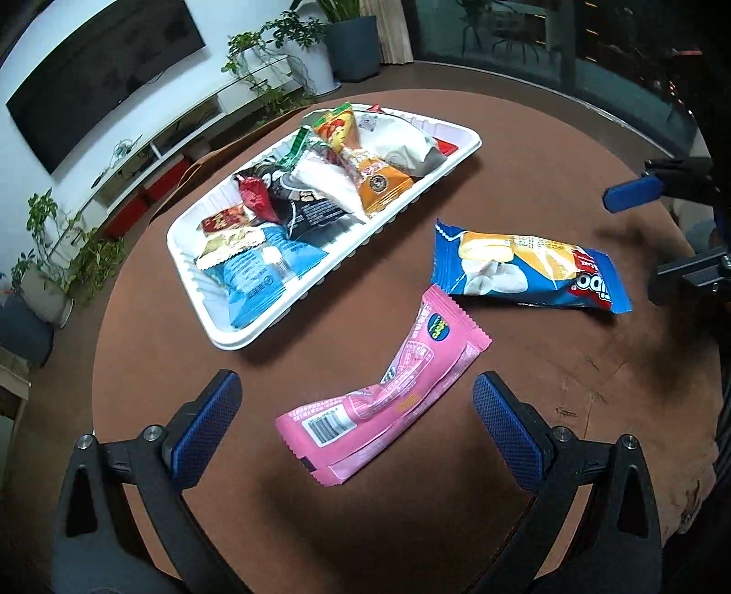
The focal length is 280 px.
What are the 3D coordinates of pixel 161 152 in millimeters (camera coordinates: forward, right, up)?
(1274, -1207, 868)

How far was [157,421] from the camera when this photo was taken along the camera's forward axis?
15.1 cm

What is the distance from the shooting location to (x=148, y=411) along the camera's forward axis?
15.7cm

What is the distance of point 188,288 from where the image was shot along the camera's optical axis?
15.7cm

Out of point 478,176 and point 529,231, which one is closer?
point 529,231

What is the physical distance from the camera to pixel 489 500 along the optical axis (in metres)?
0.092

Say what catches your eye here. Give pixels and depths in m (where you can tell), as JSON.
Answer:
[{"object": "pink snack packet", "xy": [389, 393]}, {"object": "blue packet", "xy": [526, 270], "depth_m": 0.121}, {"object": "white tray", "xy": [462, 158], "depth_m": 0.178}]

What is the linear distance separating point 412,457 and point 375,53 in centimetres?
236.7

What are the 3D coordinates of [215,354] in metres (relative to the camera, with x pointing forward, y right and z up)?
(0.169, -0.094, -0.042)

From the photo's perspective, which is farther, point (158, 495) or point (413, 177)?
point (413, 177)

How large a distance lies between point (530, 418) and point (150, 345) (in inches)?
10.19

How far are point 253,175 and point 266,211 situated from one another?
0.150 ft

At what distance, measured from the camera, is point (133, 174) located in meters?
1.272

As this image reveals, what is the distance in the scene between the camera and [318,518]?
0.105m

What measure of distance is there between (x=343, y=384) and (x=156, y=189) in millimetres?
1906

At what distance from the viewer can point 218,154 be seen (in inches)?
12.92

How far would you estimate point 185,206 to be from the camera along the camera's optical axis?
0.970 ft

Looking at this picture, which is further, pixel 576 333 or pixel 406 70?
pixel 406 70
